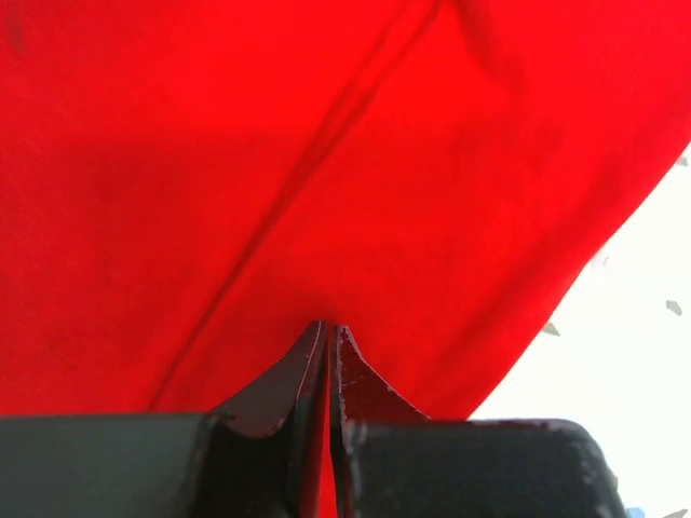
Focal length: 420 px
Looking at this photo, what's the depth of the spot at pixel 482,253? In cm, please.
16

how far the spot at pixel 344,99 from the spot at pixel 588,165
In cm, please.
9

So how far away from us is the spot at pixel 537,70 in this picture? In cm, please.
14

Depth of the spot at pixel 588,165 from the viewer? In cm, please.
16

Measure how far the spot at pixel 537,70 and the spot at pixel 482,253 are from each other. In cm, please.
7

